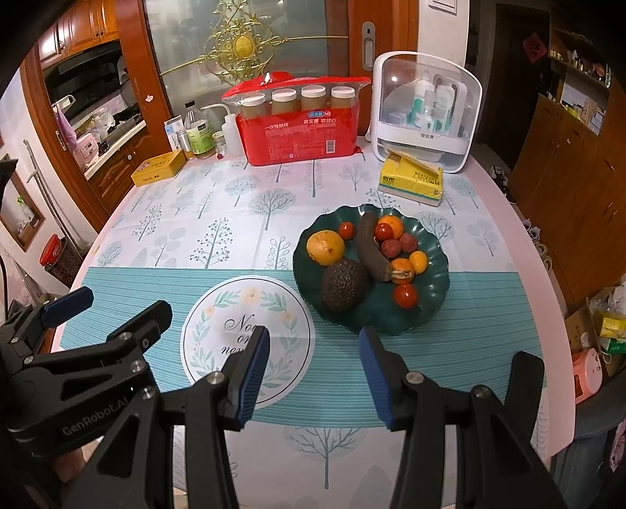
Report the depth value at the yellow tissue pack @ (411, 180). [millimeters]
Roughly 420 mm.
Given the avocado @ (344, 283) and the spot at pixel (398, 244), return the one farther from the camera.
The spot at pixel (398, 244), it's more distant.
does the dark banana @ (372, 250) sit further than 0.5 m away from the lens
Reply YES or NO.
NO
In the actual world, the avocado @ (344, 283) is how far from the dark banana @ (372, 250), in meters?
Straight line: 0.075 m.
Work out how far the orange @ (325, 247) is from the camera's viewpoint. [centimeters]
The camera is 33.2 cm from the orange @ (325, 247).
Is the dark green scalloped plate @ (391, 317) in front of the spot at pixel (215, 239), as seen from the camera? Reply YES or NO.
YES
